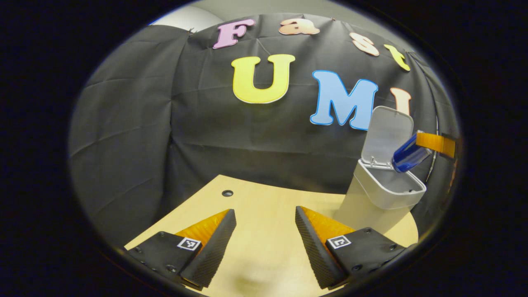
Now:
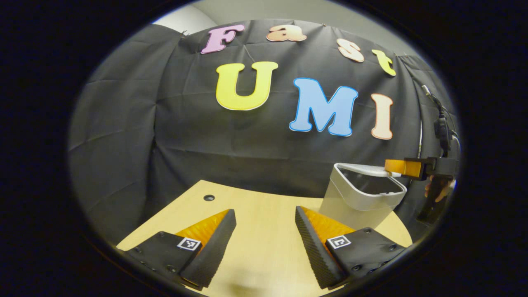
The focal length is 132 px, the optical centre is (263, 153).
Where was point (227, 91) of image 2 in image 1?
[244, 84]
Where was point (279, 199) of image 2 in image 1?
[299, 194]
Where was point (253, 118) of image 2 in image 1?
[272, 112]
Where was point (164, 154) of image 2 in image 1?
[181, 150]
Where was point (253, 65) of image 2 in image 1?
[269, 58]
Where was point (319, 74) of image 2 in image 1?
[338, 66]
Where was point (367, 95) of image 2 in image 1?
[386, 89]
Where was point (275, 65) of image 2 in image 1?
[292, 57]
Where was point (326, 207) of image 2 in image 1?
[347, 204]
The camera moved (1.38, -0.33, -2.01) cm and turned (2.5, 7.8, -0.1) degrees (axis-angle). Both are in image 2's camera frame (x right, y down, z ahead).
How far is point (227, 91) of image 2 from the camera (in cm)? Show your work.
Same point in image 1: (244, 84)
Lens distortion: too large to triangulate
Depth ≈ 62.9 cm
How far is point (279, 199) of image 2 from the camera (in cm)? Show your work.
Same point in image 1: (299, 194)
Lens distortion: too large to triangulate
Depth ≈ 63.8 cm
